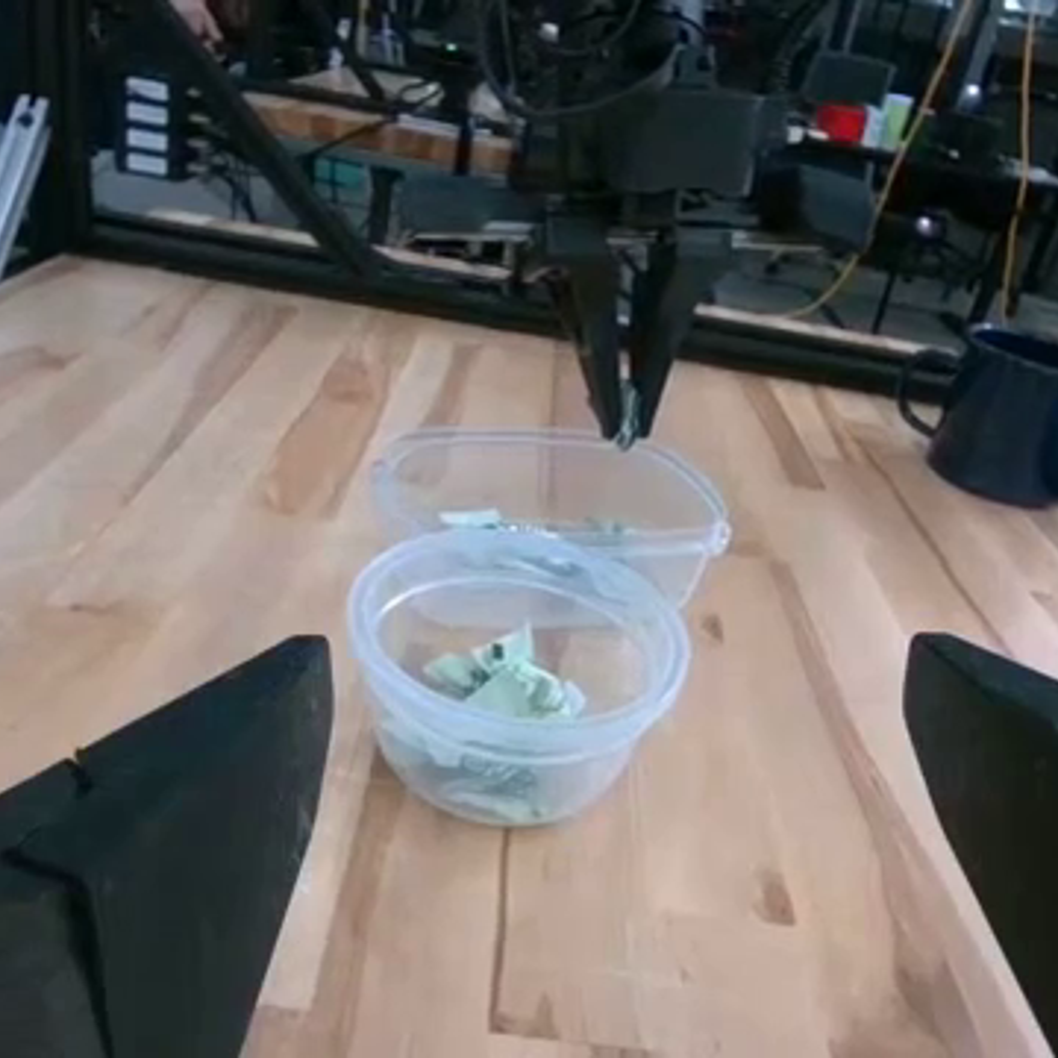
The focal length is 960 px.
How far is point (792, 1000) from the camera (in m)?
0.257
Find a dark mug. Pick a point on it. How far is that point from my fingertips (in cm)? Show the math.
Where the fingertips would meet: pixel (645, 688), depth ≈ 10.9 cm
Dark mug: pixel (1033, 386), depth ≈ 56.6 cm
Ahead = object depth − fingertip depth = 56.6 − 10.9 = 45.7 cm
Right of the fingertips ≈ 27.5 cm
Down from the fingertips ≈ -10.1 cm
Straight-line distance = √(ahead² + right² + down²) = √(45.7² + 27.5² + (-10.1)²) = 54.3 cm
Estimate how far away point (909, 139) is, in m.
3.324
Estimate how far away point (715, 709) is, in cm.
36.2
